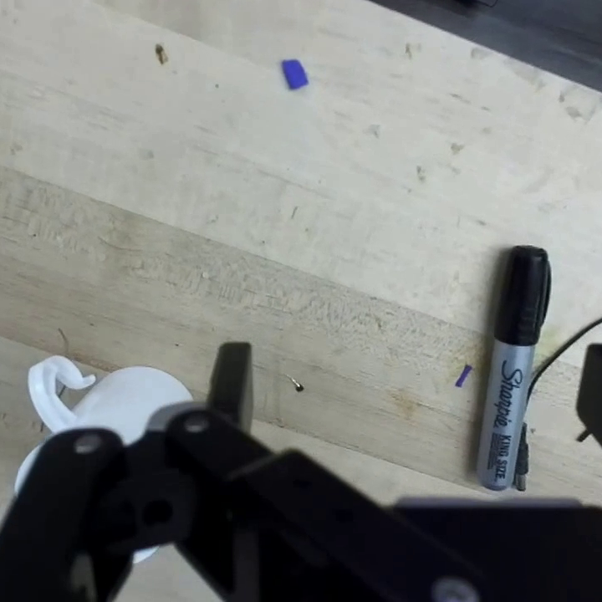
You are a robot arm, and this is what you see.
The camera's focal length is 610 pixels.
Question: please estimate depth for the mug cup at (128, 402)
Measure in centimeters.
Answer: About 30.1 centimeters.

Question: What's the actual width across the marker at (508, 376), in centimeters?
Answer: Looks like 2.1 centimeters.

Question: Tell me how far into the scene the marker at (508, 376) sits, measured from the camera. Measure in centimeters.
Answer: About 32.7 centimeters from the camera.

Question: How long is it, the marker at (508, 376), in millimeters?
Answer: Approximately 140 millimeters.

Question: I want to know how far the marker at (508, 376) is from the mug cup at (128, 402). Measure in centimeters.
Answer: It comes to 19.8 centimeters.

